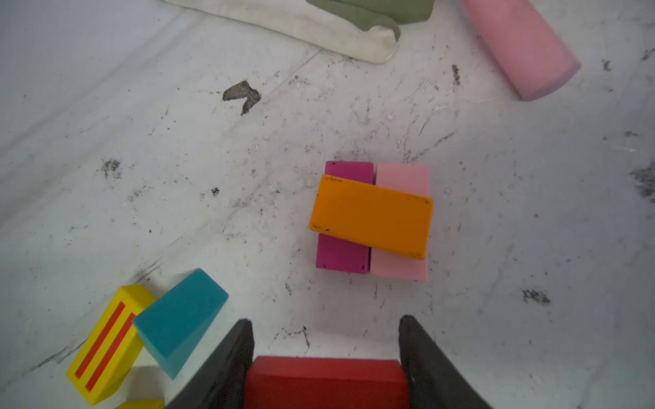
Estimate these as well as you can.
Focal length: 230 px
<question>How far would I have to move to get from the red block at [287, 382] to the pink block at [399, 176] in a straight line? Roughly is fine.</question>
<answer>10 centimetres.</answer>
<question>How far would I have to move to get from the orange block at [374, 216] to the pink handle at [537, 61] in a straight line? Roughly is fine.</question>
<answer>12 centimetres.</answer>
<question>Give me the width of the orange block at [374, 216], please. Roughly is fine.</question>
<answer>3 centimetres.</answer>
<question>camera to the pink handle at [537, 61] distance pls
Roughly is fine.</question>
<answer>12 centimetres.</answer>
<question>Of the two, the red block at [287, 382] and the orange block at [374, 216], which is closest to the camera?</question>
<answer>The red block.</answer>
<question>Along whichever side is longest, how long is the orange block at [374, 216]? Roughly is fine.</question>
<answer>6 centimetres.</answer>
